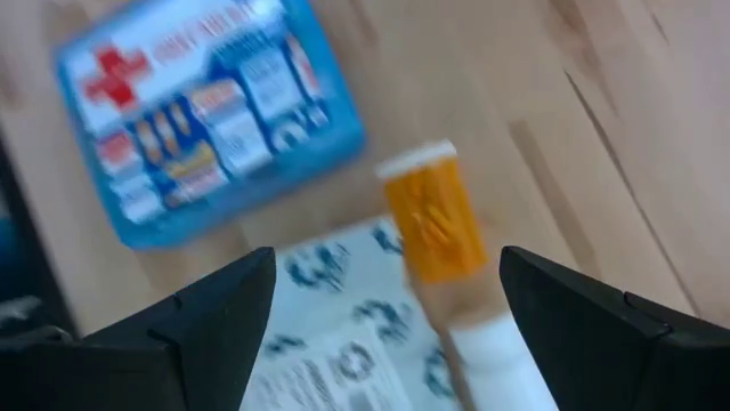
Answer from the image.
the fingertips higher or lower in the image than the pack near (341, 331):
Higher
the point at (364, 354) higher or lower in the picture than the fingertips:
Lower
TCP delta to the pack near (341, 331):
21 millimetres to the left, 69 millimetres down, 56 millimetres forward
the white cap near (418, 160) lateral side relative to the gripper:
Right
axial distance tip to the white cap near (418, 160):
85 millimetres
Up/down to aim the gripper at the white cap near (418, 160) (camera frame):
Up
